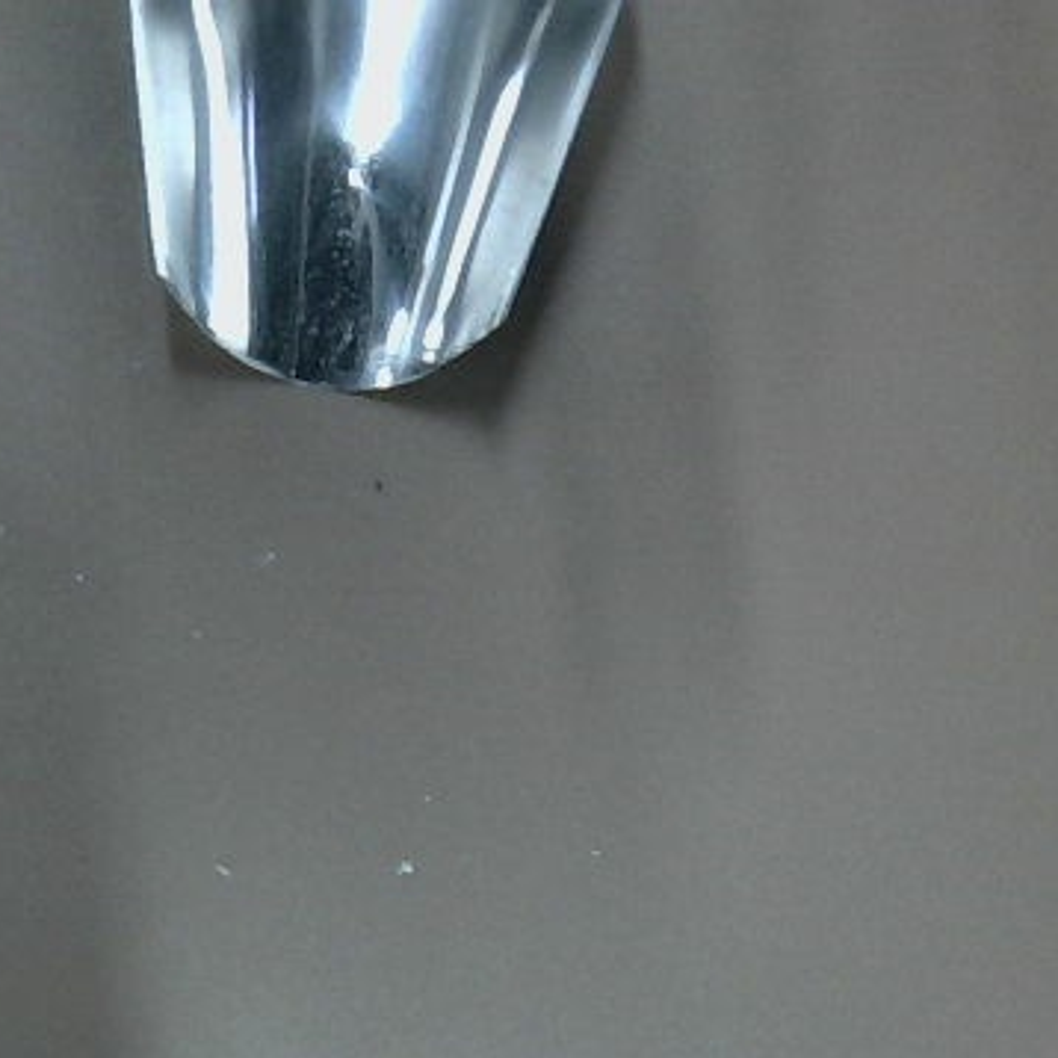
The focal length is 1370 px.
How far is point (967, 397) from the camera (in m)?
0.28
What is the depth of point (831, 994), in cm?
28.7
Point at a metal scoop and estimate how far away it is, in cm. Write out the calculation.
Pixel: (353, 155)
Edge pixels: (149, 195), (551, 195)
Size in pixels = 551 - 149 = 402 px
True size ~ 7.4 cm
Distance = focal length * true size / size in pixels = 1370 * 7.4 / 402 = 25.2 cm
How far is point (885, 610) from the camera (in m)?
0.28
